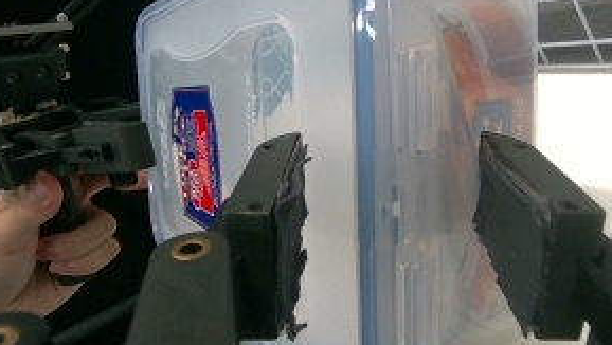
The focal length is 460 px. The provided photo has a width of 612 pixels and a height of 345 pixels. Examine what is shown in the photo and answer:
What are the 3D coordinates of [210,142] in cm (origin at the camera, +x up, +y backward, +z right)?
(1.3, -20.5, -4.1)

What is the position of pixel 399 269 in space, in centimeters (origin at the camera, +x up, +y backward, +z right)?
(-1.9, -9.2, 1.9)

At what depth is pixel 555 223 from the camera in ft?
0.225

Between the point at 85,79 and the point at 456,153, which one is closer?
the point at 456,153

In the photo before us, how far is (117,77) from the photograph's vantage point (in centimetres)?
113.9

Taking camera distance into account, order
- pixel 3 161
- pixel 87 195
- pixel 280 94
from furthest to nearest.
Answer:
1. pixel 87 195
2. pixel 3 161
3. pixel 280 94

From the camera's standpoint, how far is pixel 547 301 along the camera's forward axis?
0.240 feet

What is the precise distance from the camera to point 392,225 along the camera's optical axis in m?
0.089

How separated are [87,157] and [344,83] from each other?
0.189 metres

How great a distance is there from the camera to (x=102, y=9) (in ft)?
3.539

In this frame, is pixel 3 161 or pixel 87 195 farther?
pixel 87 195

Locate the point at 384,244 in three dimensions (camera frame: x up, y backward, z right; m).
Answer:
(-0.014, -0.089, 0.015)

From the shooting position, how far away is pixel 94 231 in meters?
0.317

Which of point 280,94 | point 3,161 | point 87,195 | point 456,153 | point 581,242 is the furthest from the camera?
point 87,195

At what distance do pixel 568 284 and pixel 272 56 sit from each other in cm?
10.1

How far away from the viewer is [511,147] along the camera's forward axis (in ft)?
0.298

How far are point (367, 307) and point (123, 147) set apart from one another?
0.576 feet

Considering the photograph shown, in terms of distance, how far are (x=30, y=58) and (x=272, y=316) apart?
284mm

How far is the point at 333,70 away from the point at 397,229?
0.035 metres

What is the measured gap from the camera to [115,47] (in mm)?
1117

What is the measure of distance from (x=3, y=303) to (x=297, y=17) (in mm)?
302

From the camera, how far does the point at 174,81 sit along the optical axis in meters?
0.232

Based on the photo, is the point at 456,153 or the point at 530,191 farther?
the point at 456,153
